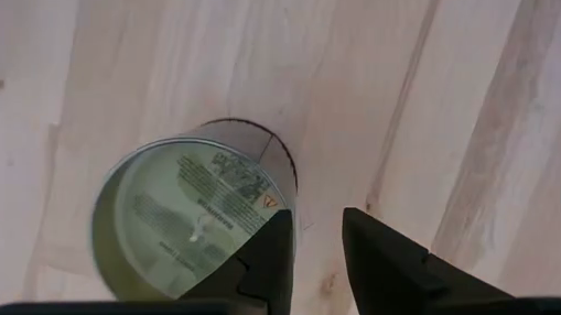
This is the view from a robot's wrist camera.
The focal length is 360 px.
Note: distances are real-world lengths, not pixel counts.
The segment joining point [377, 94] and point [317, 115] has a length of 35mm.
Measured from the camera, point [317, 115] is 206mm away.
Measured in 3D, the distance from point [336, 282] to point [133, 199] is 145mm.
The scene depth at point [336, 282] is 226mm.
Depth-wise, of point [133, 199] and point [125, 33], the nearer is point [133, 199].
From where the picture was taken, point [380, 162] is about 210mm away.
